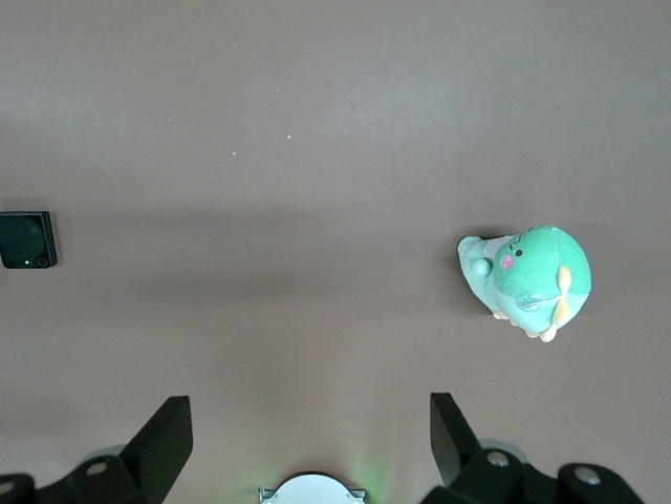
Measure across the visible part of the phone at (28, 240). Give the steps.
Physical size: about 8.4 cm
Edges: (28, 211), (28, 268)
Size in the image = 268 - 211 = 57 px
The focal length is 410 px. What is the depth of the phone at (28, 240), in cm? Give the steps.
Depth = focal length * physical size / size in the image = 410 * 8.4 / 57 = 60.4 cm
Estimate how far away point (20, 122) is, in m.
0.56
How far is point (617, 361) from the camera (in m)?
0.66
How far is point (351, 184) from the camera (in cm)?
58.2
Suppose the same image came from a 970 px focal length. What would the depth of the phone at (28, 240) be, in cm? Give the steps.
Depth = focal length * physical size / size in the image = 970 * 8.4 / 57 = 142.9 cm
